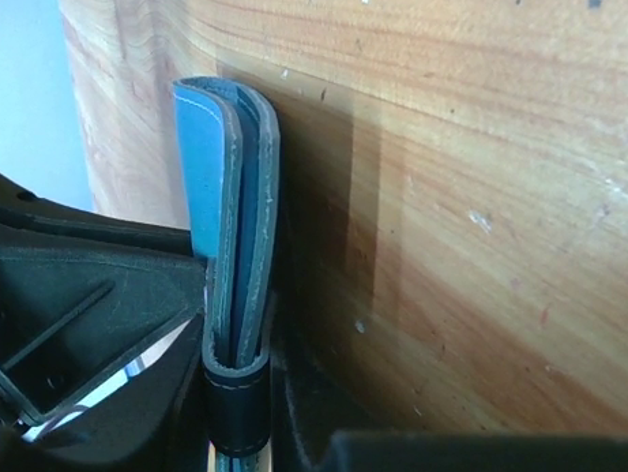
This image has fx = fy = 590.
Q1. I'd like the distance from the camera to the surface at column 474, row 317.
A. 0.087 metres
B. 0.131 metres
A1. A. 0.087 metres

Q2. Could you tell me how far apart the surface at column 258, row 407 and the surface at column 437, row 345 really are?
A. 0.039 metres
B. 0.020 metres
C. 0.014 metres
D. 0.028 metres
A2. A. 0.039 metres

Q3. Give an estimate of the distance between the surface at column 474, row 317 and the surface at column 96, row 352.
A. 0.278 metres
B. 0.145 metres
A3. B. 0.145 metres

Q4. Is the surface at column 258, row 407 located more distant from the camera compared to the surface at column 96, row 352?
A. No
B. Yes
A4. A. No

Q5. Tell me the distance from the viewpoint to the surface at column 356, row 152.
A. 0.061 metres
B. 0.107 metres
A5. B. 0.107 metres

